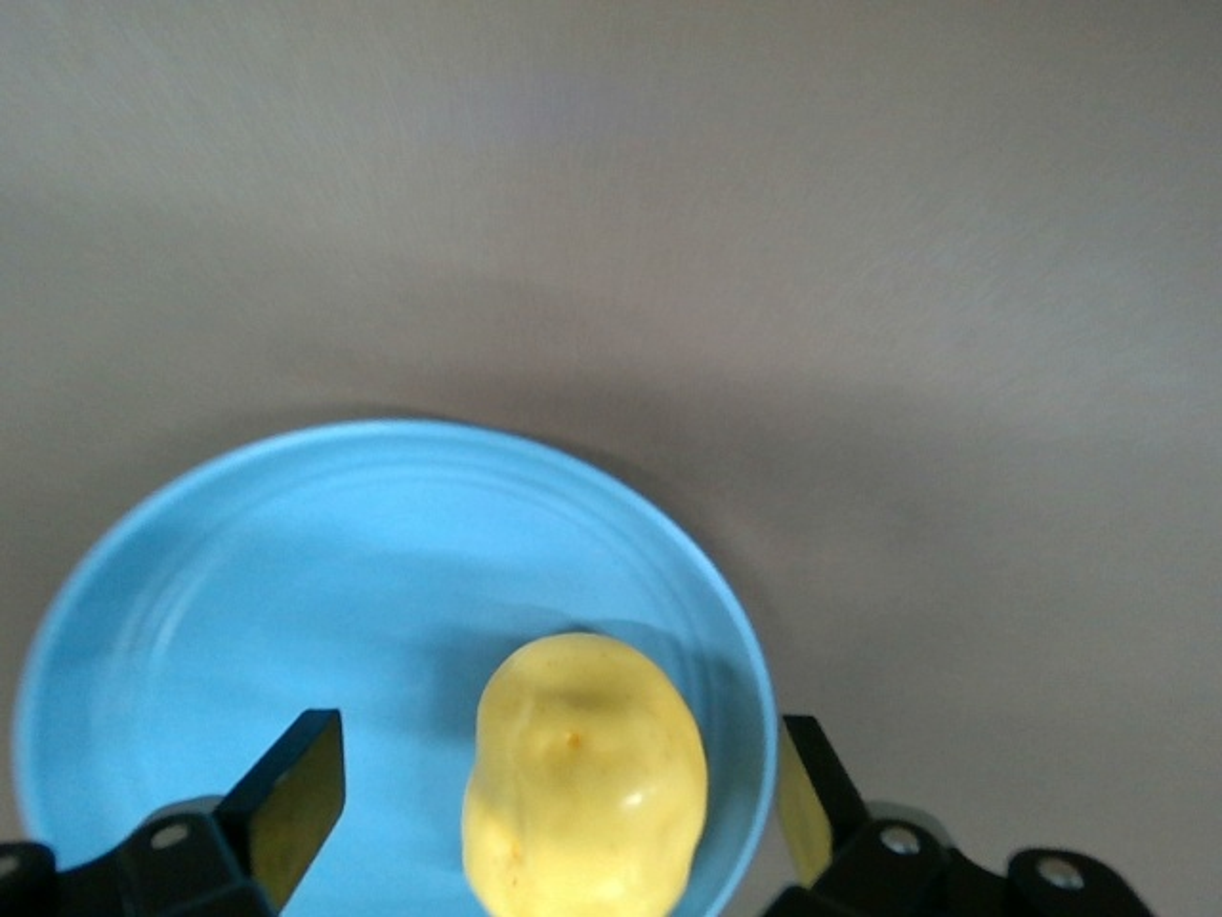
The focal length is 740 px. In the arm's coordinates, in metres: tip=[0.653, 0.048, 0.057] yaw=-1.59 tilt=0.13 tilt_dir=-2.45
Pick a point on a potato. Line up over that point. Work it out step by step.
Potato: pixel (583, 774)
Where the gripper would land: (565, 697)
Gap right in the image ≈ 0.003 m
Gap up in the image ≈ -0.013 m
Image right, in the arm's axes = (cos(yaw), sin(yaw)) = (cos(-1.59), sin(-1.59)) = (-0.019, -1.000)
Image up, in the arm's axes = (-sin(yaw), cos(yaw)) = (1.000, -0.019)
Move = gap right × image right + gap up × image up = 0.003 × (-0.019, -1.000) + (-0.013) × (1.000, -0.019) = (-0.013, -0.003) m
Target = tip + move = (0.653, 0.048) + (-0.013, -0.003) = (0.640, 0.045) m
Distance to move = √((-0.013)² + (-0.003)²) = 0.013 m
Already lined up (within 0.02 m)? 0.013 < 0.02, so yes
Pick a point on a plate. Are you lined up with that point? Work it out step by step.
Plate: pixel (289, 595)
Where the gripper would land: (565, 697)
Gap right in the image ≈ -0.073 m
Gap up in the image ≈ 0.016 m
Image right, in the arm's axes = (cos(yaw), sin(yaw)) = (cos(-1.59), sin(-1.59)) = (-0.019, -1.000)
Image up, in the arm's axes = (-sin(yaw), cos(yaw)) = (1.000, -0.019)
Move = gap right × image right + gap up × image up = -0.073 × (-0.019, -1.000) + 0.016 × (1.000, -0.019) = (0.017, 0.073) m
Target = tip + move = (0.653, 0.048) + (0.017, 0.073) = (0.670, 0.121) m
Distance to move = √(0.017² + 0.073²) = 0.075 m
Lined up (within 0.02 m)? 0.075 ≥ 0.02, so no
